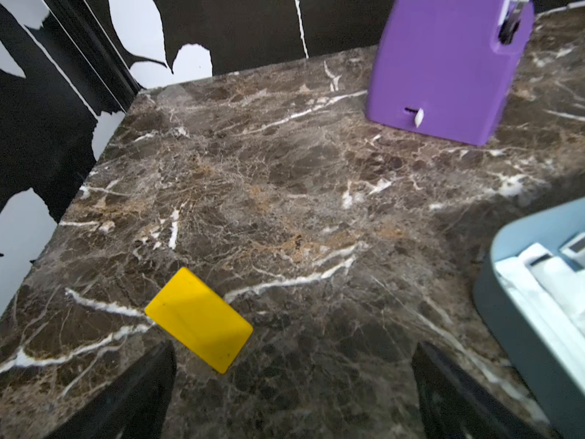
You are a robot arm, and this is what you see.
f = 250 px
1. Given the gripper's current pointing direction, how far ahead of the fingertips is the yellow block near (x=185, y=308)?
3.7 cm
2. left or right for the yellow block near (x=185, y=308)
left
